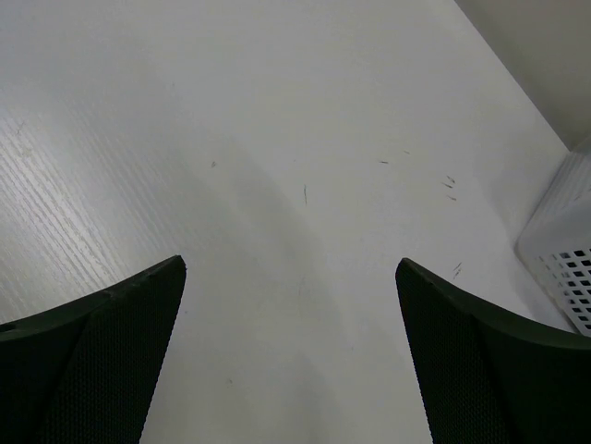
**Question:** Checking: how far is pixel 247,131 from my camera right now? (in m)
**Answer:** 0.270 m

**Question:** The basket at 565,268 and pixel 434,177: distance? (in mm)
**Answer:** 147 mm

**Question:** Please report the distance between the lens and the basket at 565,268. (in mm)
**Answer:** 333 mm

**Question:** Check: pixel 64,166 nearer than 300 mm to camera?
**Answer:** yes

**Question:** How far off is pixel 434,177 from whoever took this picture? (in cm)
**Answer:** 34.8 cm

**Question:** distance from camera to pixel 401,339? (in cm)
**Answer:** 26.3 cm

